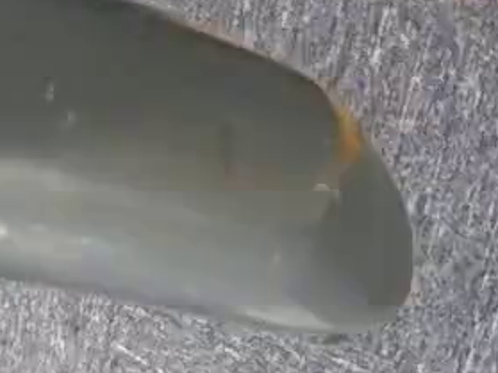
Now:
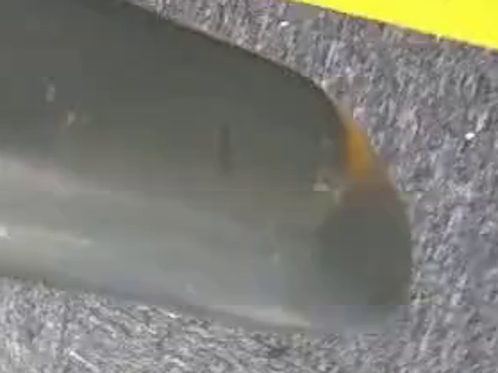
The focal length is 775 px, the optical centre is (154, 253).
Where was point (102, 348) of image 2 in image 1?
[151, 341]
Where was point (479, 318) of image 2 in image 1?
out of view
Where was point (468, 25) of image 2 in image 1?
out of view
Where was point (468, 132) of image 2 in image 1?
out of view
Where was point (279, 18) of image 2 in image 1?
out of view
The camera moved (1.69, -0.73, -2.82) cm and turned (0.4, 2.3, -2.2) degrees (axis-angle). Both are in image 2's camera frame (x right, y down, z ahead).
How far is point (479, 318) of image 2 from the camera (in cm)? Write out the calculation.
Same point in image 1: out of view, so can't triangulate
Depth by eye ≈ 63.7 cm
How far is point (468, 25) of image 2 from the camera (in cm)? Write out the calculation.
Same point in image 1: out of view, so can't triangulate
Depth by eye ≈ 61.7 cm
